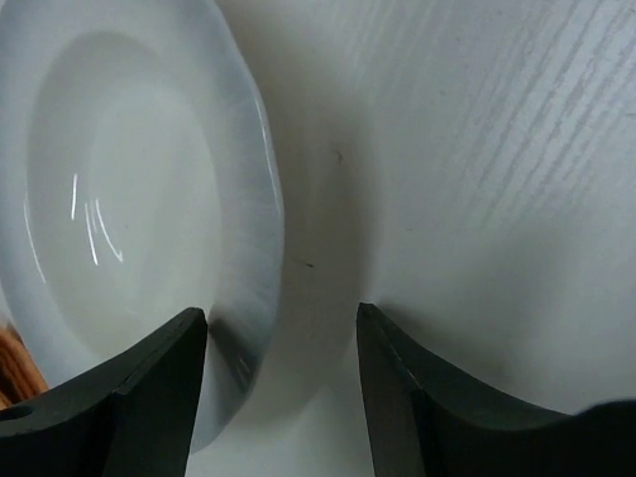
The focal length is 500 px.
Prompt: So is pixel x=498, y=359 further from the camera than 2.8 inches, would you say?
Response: yes

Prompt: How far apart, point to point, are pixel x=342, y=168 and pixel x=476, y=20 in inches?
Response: ~2 inches

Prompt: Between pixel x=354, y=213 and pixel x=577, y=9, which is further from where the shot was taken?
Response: pixel x=354, y=213

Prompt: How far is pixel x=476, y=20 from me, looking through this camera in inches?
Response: ~5 inches

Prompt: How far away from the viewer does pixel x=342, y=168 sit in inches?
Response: ~6 inches

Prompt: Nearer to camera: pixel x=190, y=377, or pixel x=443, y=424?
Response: pixel x=443, y=424

